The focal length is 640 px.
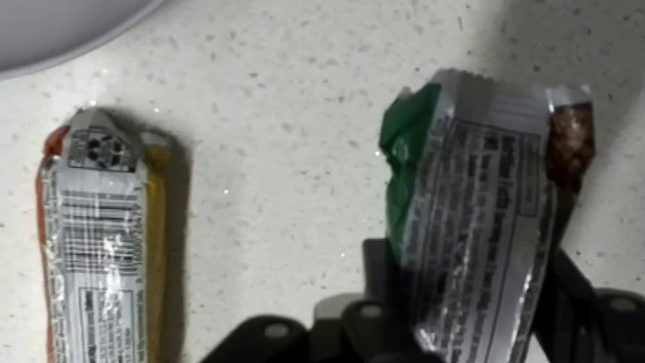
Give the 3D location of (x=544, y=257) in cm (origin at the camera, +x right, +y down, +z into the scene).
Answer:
(4.8, 1.6, 13.7)

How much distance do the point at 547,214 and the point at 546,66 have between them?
0.094 meters

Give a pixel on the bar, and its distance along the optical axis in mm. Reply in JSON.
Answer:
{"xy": [478, 190], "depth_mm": 138}

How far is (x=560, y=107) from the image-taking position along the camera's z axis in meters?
0.142

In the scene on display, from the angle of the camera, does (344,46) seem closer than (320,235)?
Yes

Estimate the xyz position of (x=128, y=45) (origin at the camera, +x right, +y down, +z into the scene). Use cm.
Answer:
(-6.5, -4.5, 22.0)

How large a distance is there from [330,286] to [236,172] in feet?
0.196

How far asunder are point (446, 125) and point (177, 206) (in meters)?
0.133

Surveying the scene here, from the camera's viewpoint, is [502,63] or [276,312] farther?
[276,312]

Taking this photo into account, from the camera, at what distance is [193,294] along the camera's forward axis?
0.260m

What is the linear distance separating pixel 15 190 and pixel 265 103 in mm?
102

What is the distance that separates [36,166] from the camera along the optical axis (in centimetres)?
24.1

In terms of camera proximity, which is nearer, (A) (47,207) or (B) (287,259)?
(A) (47,207)

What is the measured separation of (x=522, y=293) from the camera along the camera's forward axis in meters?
0.139

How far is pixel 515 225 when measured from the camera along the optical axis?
0.449ft

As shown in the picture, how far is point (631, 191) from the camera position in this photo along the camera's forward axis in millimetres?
231

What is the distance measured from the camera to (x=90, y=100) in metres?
0.229

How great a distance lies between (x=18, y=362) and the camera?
0.279 metres
